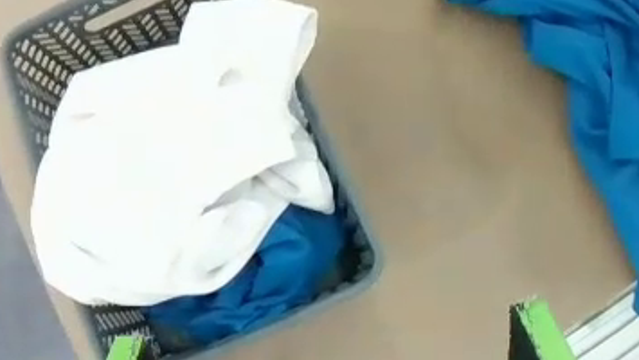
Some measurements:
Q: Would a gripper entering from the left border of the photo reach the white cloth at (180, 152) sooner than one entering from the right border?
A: yes
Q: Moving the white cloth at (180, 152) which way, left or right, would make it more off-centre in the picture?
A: left
